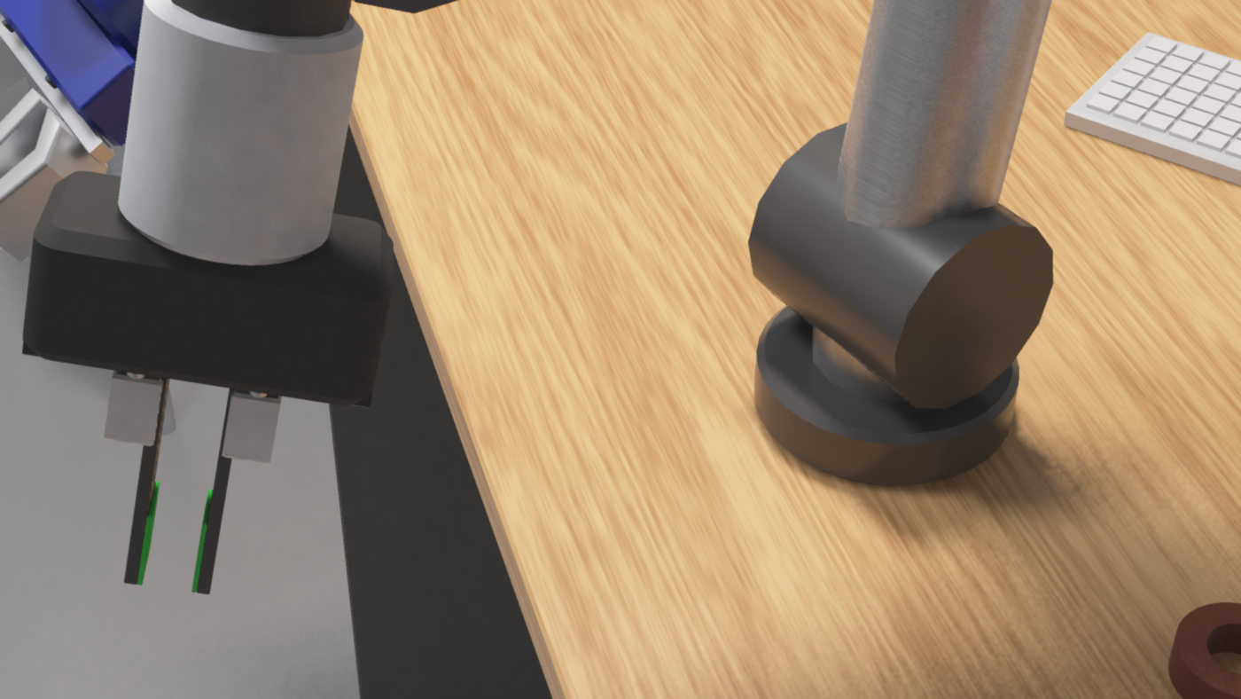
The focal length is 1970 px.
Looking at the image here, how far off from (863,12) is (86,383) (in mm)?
1379

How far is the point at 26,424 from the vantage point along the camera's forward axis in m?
2.401

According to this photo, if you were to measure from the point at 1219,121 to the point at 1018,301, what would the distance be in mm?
358

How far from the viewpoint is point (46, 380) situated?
246.7 cm

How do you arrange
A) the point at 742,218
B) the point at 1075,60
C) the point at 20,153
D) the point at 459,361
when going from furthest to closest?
1. the point at 1075,60
2. the point at 742,218
3. the point at 459,361
4. the point at 20,153

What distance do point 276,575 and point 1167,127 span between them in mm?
1257

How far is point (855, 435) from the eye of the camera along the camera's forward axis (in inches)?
39.10

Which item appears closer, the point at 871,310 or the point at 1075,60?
the point at 871,310

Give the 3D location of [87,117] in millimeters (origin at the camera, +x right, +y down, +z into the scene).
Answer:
(-171, -74, 632)

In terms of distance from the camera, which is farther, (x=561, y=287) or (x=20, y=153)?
(x=561, y=287)

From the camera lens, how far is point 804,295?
3.262 feet

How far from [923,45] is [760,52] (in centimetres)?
46.8

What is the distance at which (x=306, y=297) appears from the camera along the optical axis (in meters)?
0.537

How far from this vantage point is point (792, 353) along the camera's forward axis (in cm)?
104.1

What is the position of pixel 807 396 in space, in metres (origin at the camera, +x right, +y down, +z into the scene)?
(0.097, 0.024, 1.013)

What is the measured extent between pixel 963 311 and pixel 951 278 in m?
0.027

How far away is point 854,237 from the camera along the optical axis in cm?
96.2

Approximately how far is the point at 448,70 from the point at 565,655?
1.792ft

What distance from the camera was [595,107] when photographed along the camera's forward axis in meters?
1.303

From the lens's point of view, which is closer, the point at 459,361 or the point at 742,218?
the point at 459,361

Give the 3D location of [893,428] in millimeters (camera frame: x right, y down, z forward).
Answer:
(138, 40, 994)

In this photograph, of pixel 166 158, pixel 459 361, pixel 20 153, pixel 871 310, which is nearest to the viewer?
pixel 166 158

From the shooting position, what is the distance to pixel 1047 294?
3.266ft
